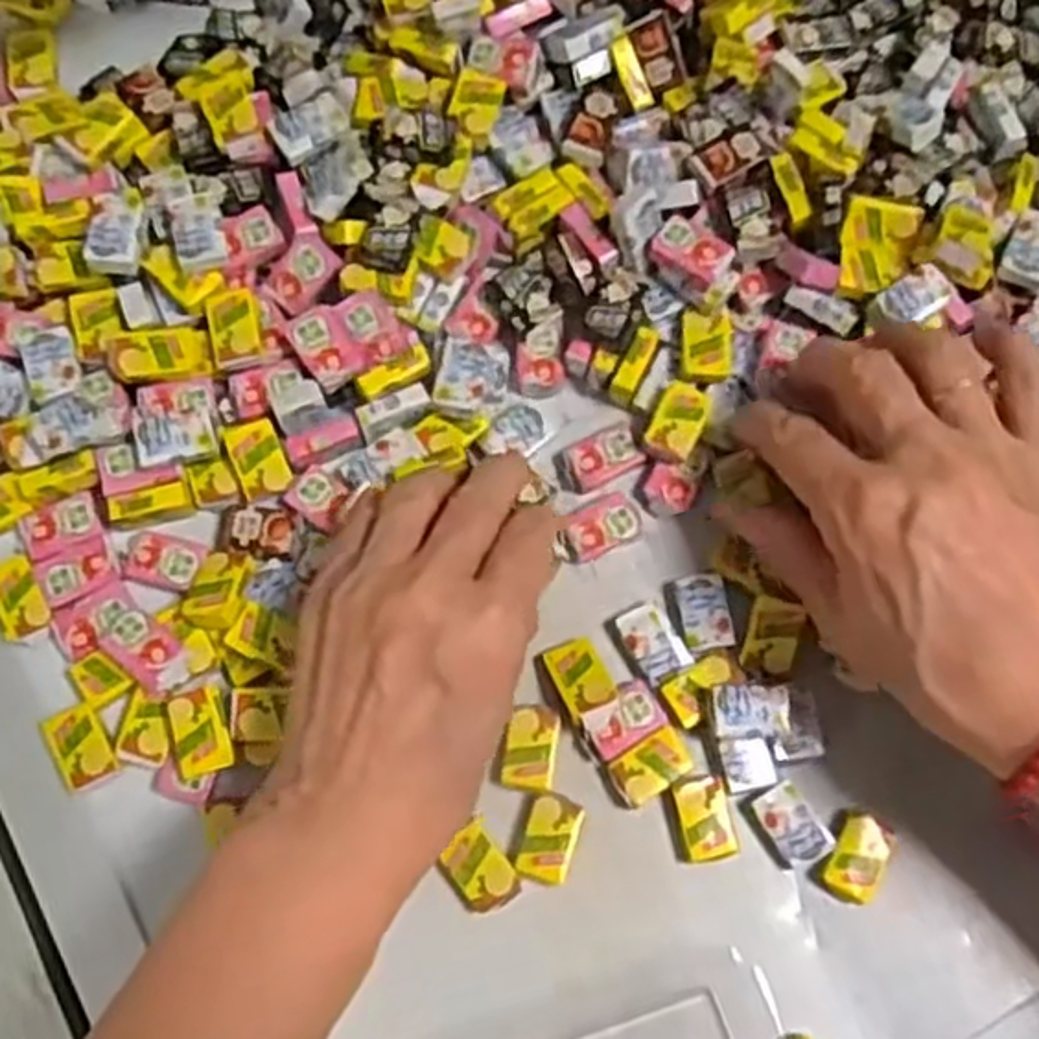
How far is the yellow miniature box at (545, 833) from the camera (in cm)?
34.9
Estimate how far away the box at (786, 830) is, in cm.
34.9
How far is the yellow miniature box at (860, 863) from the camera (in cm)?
34.9
